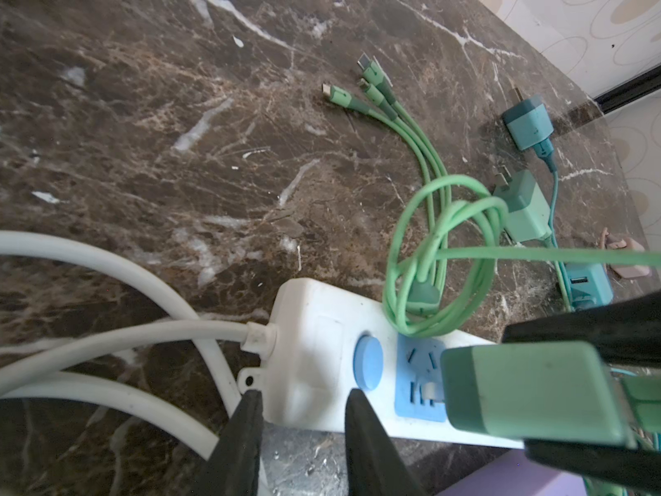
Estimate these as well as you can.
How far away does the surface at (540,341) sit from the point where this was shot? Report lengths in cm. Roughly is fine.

10 cm.

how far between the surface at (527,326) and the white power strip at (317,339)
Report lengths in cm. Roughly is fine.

7 cm.

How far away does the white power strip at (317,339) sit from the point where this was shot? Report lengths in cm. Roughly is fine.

11 cm.

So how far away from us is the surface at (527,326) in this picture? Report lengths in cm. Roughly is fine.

10 cm.

